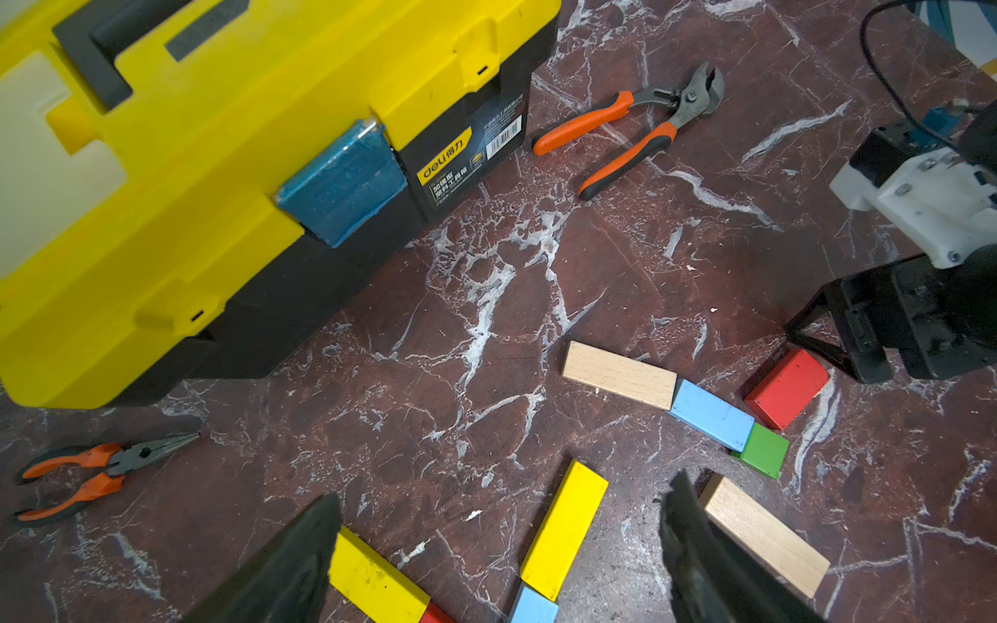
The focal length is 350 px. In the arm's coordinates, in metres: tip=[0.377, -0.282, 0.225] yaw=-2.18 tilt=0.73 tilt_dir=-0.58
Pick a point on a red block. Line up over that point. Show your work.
Red block: at (791, 386)
Spot straight below the gripper: (503, 439)
Offset right in the picture ~ 0.235 m
Offset up in the picture ~ 0.039 m
Picture right, in the arm's axes = (cos(yaw), sin(yaw)) = (cos(-2.18), sin(-2.18)) = (-0.572, -0.820)
Picture up, in the arm's axes = (-sin(yaw), cos(yaw)) = (0.820, -0.572)
Move = offset right * picture right + offset up * picture up = 0.235 * (-0.572, -0.820) + 0.039 * (0.820, -0.572) = (-0.102, -0.215) m
Target = tip + move = (0.377, -0.282) + (-0.102, -0.215) = (0.275, -0.497) m
Distance to move = sqrt((-0.102)**2 + (-0.215)**2) = 0.238 m
Already lined up (within 0.02 m)? 0.238 >= 0.02, so no
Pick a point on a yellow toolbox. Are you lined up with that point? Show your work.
Yellow toolbox: at (237, 146)
Spot straight below the gripper: (503, 439)
Offset right in the picture ~ -0.116 m
Offset up in the picture ~ 0.130 m
Picture right, in the arm's axes = (cos(yaw), sin(yaw)) = (cos(-2.18), sin(-2.18)) = (-0.572, -0.820)
Picture up, in the arm's axes = (-sin(yaw), cos(yaw)) = (0.820, -0.572)
Move = offset right * picture right + offset up * picture up = -0.116 * (-0.572, -0.820) + 0.130 * (0.820, -0.572) = (0.173, 0.021) m
Target = tip + move = (0.377, -0.282) + (0.173, 0.021) = (0.550, -0.261) m
Distance to move = sqrt(0.173**2 + 0.021**2) = 0.174 m
Lined up (within 0.02 m)? 0.174 >= 0.02, so no
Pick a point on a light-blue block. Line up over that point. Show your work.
Light-blue block: at (701, 409)
Spot straight below the gripper: (503, 439)
Offset right in the picture ~ 0.160 m
Offset up in the picture ~ 0.023 m
Picture right, in the arm's axes = (cos(yaw), sin(yaw)) = (cos(-2.18), sin(-2.18)) = (-0.572, -0.820)
Picture up, in the arm's axes = (-sin(yaw), cos(yaw)) = (0.820, -0.572)
Move = offset right * picture right + offset up * picture up = 0.160 * (-0.572, -0.820) + 0.023 * (0.820, -0.572) = (-0.073, -0.144) m
Target = tip + move = (0.377, -0.282) + (-0.073, -0.144) = (0.304, -0.426) m
Distance to move = sqrt((-0.073)**2 + (-0.144)**2) = 0.161 m
Already lined up (within 0.02 m)? 0.161 >= 0.02, so no
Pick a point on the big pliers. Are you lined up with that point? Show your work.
Big pliers: at (697, 100)
Spot straight below the gripper: (503, 439)
Offset right in the picture ~ 0.192 m
Offset up in the picture ~ 0.296 m
Picture right, in the arm's axes = (cos(yaw), sin(yaw)) = (cos(-2.18), sin(-2.18)) = (-0.572, -0.820)
Picture up, in the arm's axes = (-sin(yaw), cos(yaw)) = (0.820, -0.572)
Move = offset right * picture right + offset up * picture up = 0.192 * (-0.572, -0.820) + 0.296 * (0.820, -0.572) = (0.133, -0.327) m
Target = tip + move = (0.377, -0.282) + (0.133, -0.327) = (0.510, -0.609) m
Distance to move = sqrt(0.133**2 + (-0.327)**2) = 0.353 m
Lined up (within 0.02 m)? 0.353 >= 0.02, so no
